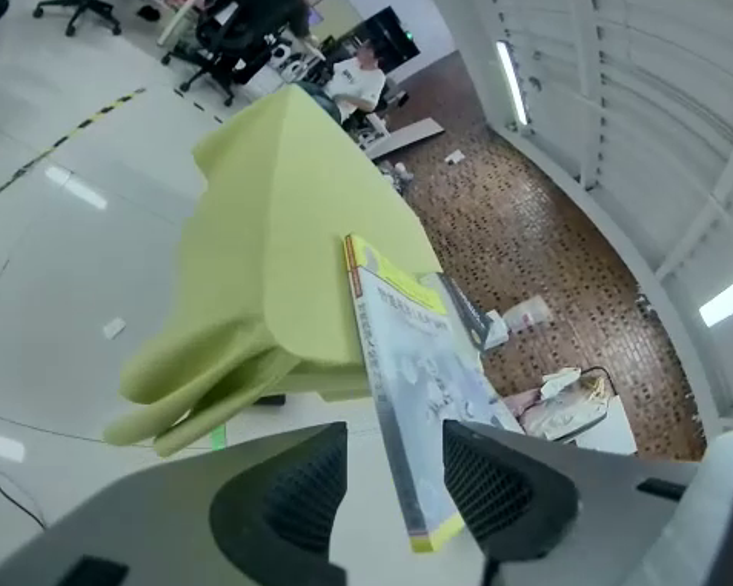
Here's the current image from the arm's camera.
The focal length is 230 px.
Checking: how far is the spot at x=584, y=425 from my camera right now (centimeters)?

About 109.6 centimeters from the camera.

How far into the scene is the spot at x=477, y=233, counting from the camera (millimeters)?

Roughly 2905 millimeters.

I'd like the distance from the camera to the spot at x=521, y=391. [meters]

That's 1.922 meters.

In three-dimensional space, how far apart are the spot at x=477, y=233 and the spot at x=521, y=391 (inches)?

Close to 81.9 inches.

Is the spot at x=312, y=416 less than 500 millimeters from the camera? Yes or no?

no

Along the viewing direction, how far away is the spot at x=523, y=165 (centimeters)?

Somewhere near 284.5 centimeters.

